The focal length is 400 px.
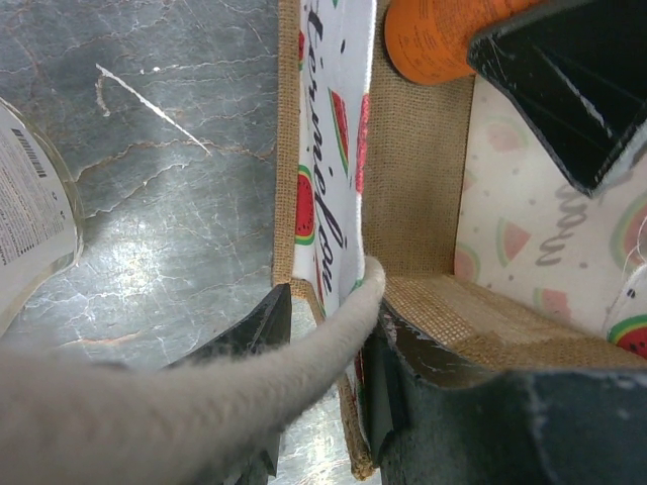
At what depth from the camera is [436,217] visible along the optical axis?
0.269 meters

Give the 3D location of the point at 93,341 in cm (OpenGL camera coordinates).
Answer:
(-13.9, -5.8, -23.0)

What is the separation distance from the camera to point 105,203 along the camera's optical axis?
21.4 centimetres

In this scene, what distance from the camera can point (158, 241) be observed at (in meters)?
0.227

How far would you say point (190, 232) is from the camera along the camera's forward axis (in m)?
0.230

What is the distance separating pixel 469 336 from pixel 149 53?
0.207 metres

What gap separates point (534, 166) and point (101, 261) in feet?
0.817

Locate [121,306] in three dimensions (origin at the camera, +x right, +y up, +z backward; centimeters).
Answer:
(-12.2, -3.8, -23.0)

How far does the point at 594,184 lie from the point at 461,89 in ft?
0.500

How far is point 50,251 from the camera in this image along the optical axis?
0.156 meters

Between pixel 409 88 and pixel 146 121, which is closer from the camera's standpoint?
pixel 146 121

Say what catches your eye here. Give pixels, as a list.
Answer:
- clear bottle [30,216]

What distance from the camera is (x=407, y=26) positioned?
0.638ft

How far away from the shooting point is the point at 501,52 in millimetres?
144

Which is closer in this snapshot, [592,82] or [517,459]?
[517,459]

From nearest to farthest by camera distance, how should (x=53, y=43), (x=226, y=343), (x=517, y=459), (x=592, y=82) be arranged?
(x=517, y=459) → (x=226, y=343) → (x=592, y=82) → (x=53, y=43)

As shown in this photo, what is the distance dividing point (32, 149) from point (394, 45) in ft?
0.599

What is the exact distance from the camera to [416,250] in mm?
270
